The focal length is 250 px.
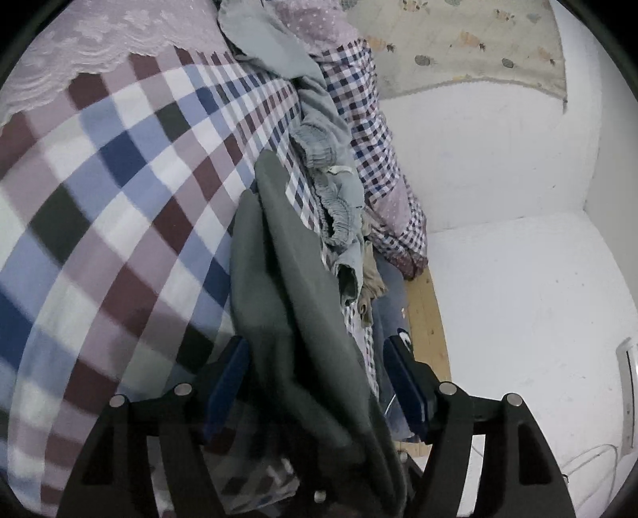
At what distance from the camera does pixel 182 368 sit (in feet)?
0.36

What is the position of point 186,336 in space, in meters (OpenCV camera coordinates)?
(-0.068, 0.032, 0.116)

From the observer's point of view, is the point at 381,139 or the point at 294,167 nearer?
the point at 294,167

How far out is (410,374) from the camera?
0.08m

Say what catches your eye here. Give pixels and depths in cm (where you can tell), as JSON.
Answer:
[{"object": "checked bedspread", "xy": [120, 191], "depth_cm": 8.1}, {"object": "rumpled grey-green garment", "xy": [287, 303]}]

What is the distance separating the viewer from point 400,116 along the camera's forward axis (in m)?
1.04

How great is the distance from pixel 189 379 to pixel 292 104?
50.8 centimetres

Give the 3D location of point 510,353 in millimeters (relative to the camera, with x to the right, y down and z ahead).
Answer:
(1116, 437, 1011)

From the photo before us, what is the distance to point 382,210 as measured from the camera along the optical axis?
1003 millimetres

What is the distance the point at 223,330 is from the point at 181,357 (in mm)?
38

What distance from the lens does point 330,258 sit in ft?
1.57

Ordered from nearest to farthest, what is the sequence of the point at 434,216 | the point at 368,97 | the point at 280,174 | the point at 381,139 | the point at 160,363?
the point at 160,363, the point at 280,174, the point at 368,97, the point at 381,139, the point at 434,216

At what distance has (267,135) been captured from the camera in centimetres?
28.2

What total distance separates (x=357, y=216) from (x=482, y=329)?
1201 millimetres

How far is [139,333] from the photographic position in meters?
0.09

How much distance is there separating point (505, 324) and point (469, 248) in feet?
2.04

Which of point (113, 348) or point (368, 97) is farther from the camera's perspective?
point (368, 97)

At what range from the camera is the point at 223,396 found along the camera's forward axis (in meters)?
0.08
